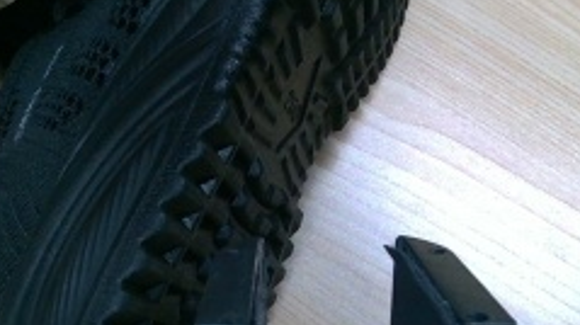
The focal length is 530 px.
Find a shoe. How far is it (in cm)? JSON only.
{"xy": [173, 103], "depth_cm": 12.7}
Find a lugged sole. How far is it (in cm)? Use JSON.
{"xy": [302, 61], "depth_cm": 15.6}
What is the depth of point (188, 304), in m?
0.118
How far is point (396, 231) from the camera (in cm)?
20.7
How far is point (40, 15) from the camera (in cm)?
21.8
